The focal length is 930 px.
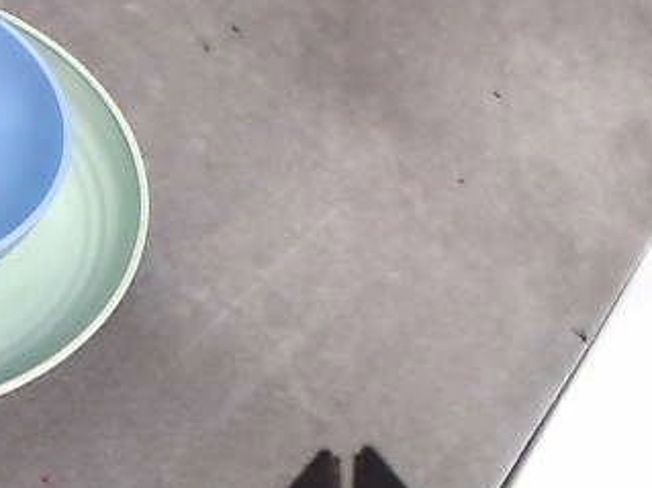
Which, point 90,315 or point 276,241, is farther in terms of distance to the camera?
point 276,241

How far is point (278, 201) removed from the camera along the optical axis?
45.3cm

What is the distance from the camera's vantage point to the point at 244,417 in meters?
0.389

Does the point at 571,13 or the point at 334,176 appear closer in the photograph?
the point at 334,176

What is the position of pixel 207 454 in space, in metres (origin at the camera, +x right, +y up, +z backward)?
(-0.048, -0.085, -0.374)

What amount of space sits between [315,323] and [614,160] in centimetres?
25.0

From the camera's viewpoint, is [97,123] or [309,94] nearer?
[97,123]

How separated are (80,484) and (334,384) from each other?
0.386ft

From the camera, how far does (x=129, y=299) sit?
0.398 m

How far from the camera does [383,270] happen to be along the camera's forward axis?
1.500 feet

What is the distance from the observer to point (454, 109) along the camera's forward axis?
0.539 meters

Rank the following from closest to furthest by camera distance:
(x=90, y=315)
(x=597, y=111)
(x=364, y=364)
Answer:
(x=90, y=315), (x=364, y=364), (x=597, y=111)

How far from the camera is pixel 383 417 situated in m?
0.415

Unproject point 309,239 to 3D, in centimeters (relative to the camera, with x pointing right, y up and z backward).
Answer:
(-0.8, 0.2, -44.9)

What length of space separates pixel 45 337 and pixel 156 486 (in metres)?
0.074

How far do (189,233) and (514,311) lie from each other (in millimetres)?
172

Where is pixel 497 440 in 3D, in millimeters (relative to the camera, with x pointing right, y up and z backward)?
(80, -92, -431)

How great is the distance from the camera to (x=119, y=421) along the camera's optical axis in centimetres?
36.8

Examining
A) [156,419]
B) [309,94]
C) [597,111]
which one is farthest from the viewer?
[597,111]

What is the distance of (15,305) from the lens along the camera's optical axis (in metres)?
0.343

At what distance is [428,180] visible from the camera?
0.501 meters

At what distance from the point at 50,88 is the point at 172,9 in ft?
0.505

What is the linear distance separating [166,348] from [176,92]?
13.8cm
